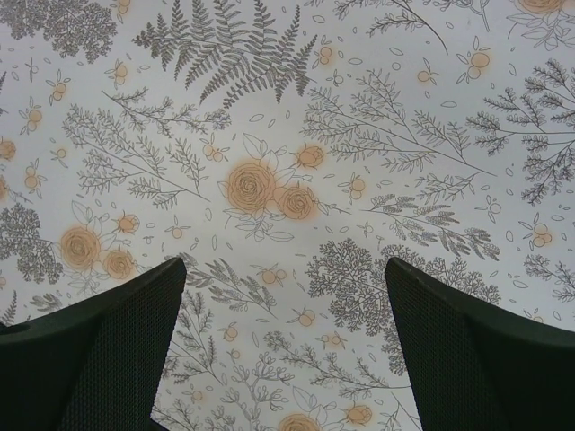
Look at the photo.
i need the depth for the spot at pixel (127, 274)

Approximately 319 millimetres.

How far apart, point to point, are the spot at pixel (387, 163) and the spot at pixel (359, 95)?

Approximately 59 millimetres.

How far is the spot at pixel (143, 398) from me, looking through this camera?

Approximately 107 millimetres.

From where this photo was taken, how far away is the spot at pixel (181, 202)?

Approximately 307 millimetres.

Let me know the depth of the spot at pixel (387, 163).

Approximately 280 millimetres.

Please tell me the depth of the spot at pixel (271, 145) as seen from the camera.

Approximately 292 millimetres.

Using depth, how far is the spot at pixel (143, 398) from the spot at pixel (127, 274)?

Approximately 235 millimetres.

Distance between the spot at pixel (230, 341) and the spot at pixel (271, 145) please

Approximately 174 millimetres.

